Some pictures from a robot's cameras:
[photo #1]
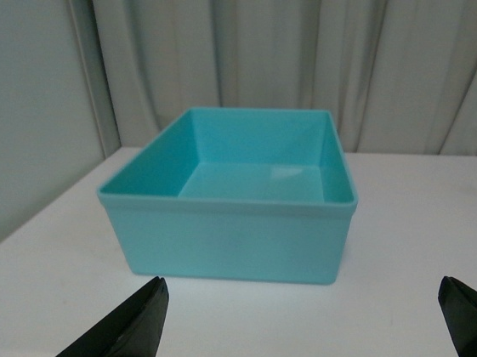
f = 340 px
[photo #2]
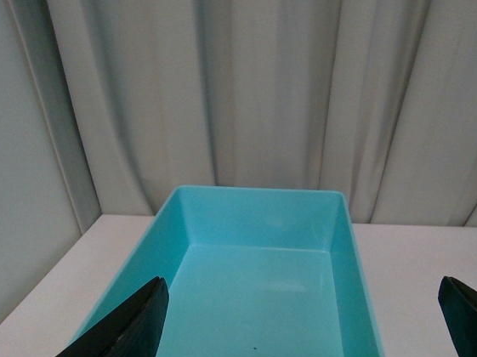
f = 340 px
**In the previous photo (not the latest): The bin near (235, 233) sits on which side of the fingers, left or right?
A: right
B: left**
B: left

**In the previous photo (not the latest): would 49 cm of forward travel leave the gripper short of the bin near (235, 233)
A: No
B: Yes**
A: No

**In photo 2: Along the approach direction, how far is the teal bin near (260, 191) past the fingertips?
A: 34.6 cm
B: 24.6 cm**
A: 34.6 cm

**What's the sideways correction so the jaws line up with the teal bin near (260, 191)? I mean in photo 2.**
1.8 cm left

